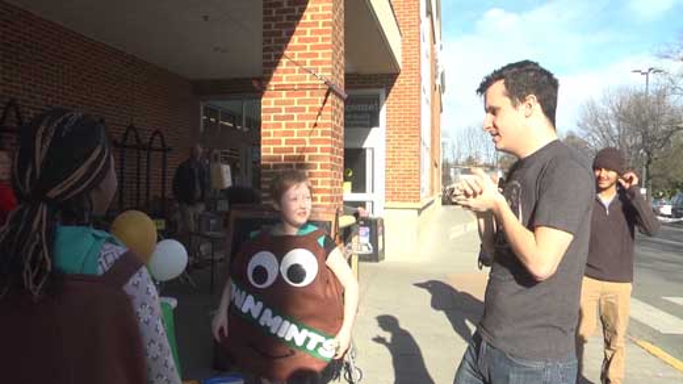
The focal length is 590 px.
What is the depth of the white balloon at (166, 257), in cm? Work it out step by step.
Endpoints: (167, 239), (167, 281)
Actual size ≈ 23.0 cm
Size in pixels = 281 - 239 = 42 px
Distance from the camera = focal length × actual size / size in pixels = 590 × 23.0 / 42 = 323.1 cm
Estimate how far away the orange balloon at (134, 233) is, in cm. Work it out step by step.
Endpoints: (115, 217), (153, 250)
Actual size ≈ 23.8 cm
Size in pixels = √((153 - 115)² + (250 - 217)²) = 50 px
Distance from the camera = focal length × actual size / size in pixels = 590 × 23.8 / 50 = 280.8 cm
